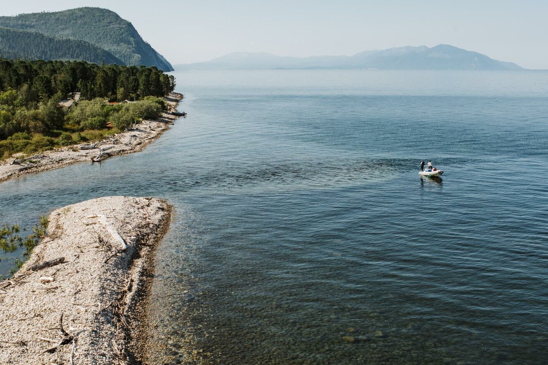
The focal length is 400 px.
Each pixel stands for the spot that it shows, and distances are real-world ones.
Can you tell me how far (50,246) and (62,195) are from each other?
66.7 ft

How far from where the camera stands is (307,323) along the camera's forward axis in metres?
27.7

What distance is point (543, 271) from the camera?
34372 mm

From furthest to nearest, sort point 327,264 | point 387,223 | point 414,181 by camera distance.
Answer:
point 414,181 → point 387,223 → point 327,264

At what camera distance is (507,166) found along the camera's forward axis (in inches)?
2788

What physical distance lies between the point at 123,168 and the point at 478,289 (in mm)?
61538

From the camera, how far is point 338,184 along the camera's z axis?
2439 inches

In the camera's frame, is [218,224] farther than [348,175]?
No

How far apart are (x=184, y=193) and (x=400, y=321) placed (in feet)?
128

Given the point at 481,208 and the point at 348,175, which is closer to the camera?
the point at 481,208

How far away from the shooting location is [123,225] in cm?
4264

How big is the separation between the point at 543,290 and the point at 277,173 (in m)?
43.1

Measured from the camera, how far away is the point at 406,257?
122 feet

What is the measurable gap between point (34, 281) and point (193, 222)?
19.2 meters

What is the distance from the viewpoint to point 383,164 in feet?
245

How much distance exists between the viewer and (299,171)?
7018cm

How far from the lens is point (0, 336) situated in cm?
2351

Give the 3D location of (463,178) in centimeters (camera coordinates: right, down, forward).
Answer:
(3006, -62, 6487)

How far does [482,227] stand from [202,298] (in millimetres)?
31100

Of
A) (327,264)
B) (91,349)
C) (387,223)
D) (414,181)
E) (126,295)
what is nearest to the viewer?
(91,349)

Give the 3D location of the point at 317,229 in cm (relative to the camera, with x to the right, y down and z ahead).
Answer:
(479, 527, 4441)

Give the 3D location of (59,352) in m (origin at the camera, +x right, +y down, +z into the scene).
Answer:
(-12.27, 9.74, 22.44)

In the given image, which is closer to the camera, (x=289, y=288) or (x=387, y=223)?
(x=289, y=288)
